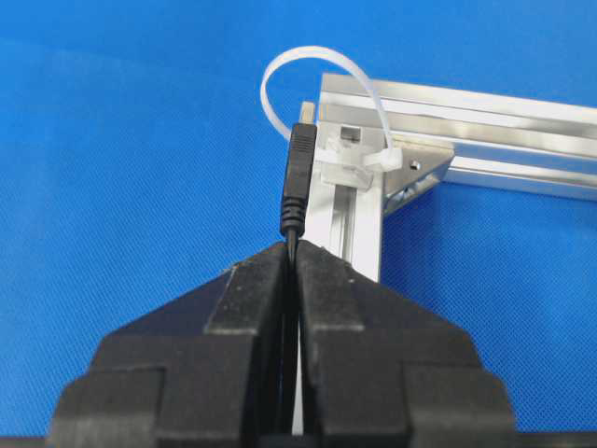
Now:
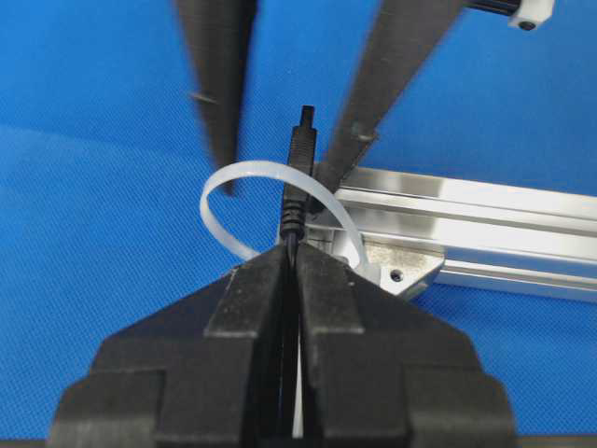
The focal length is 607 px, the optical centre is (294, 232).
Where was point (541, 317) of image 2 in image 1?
[535, 213]
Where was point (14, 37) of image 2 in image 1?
out of view
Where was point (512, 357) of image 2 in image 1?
[509, 242]
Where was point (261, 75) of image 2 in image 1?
[298, 16]
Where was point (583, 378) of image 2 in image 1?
[569, 260]
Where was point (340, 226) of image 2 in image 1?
[366, 123]
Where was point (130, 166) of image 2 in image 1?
[185, 85]
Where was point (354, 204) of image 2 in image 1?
hidden
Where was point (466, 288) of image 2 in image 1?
[472, 188]
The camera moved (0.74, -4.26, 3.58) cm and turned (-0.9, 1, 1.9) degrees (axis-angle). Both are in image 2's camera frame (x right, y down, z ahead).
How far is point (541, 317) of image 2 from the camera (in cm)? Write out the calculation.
Match in image 1: (535, 213)
Lens distortion: small
With the camera's turn undone = (535, 213) rotated by (0.9, -1, -1.9) degrees = (522, 196)
Disparity in y = 196 − 317 = -121 px
Pixels from centre = 196 − 232 = -36 px
Depth = (focal length × move down − pixels from centre × move ahead) / disparity = (607 × (-4.26) − (-36) × 3.58) / (-121) = (-2585.82 − (-128.88)) / (-121) = -2456.94 / (-121) = 20.3 cm
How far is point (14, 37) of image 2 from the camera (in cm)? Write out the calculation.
Match in image 1: out of view, so can't triangulate
Depth by eye ≈ 26.4 cm
